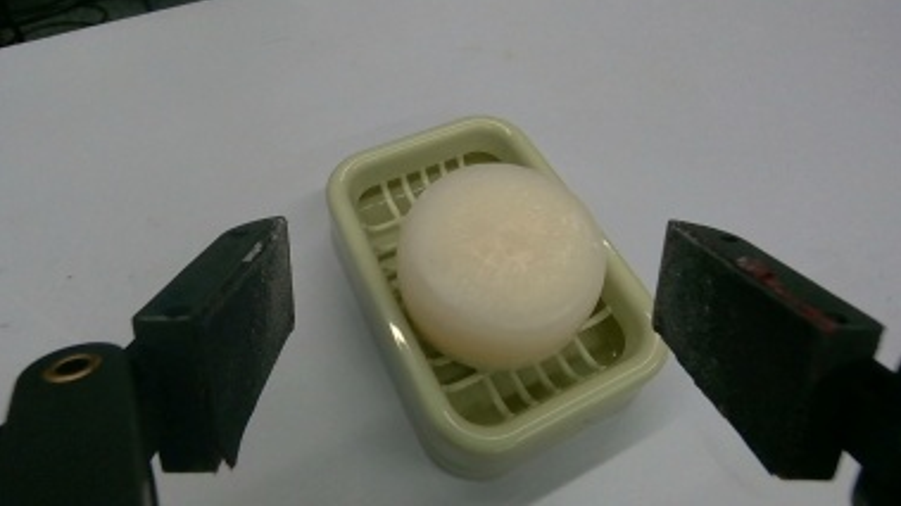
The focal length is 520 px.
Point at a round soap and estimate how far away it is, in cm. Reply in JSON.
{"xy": [502, 241], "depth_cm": 15.8}
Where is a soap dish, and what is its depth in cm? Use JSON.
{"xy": [490, 416], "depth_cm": 16.4}
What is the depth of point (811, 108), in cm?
27.1
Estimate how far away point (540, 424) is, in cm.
14.8
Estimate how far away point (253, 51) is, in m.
0.283
